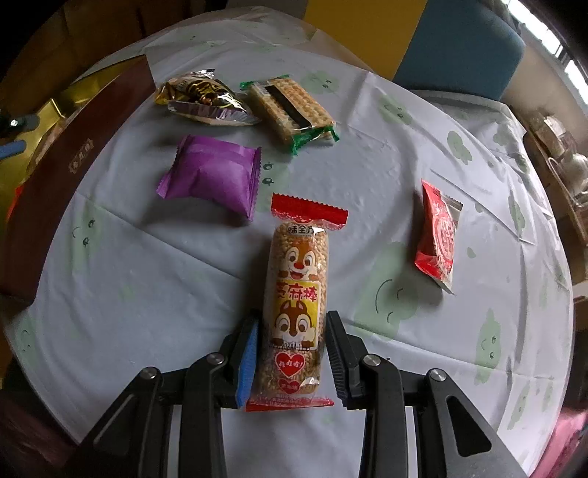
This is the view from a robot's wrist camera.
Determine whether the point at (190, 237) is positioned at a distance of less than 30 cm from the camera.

Yes

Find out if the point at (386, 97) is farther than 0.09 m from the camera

Yes

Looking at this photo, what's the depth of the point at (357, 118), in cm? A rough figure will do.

19 cm

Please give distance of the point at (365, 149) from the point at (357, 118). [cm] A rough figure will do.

5 cm

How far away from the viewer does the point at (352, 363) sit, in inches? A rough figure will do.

3 in

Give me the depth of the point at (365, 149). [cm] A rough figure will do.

18 cm

